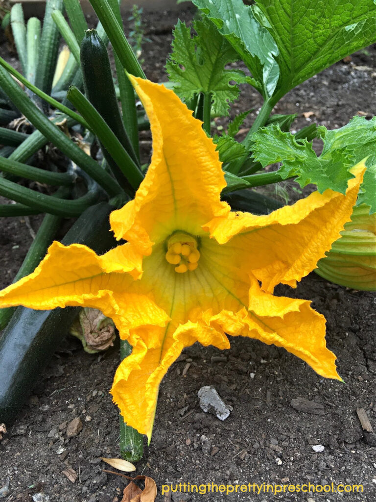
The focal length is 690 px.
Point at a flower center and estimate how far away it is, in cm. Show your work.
Pixel: (182, 252)
Edge pixels: (178, 232), (186, 270)
Size in pixels = sqrt((186 - 178)^2 + (270 - 232)^2) = 39 px
True size: about 2.7 cm
Distance from the camera = focal length * true size / size in pixels = 690 * 2.7 / 39 = 47.8 cm
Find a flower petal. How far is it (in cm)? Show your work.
Pixel: (172, 175)
Edge pixels: (149, 253), (173, 92)
Size in pixels = sqrt((173 - 149)^2 + (253 - 92)^2) = 163 px
True size: about 9.7 cm
Distance from the camera = focal length * true size / size in pixels = 690 * 9.7 / 163 = 41.1 cm
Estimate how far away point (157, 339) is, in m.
0.43
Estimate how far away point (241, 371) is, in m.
0.52
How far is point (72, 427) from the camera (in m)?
0.49
